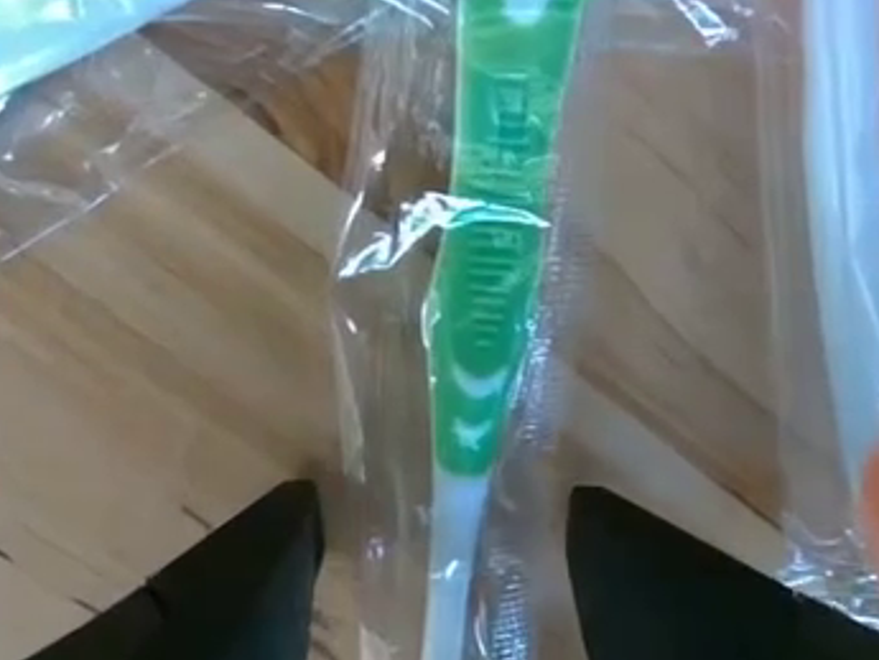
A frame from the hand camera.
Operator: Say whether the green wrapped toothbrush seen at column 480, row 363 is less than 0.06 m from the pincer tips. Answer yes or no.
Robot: Yes
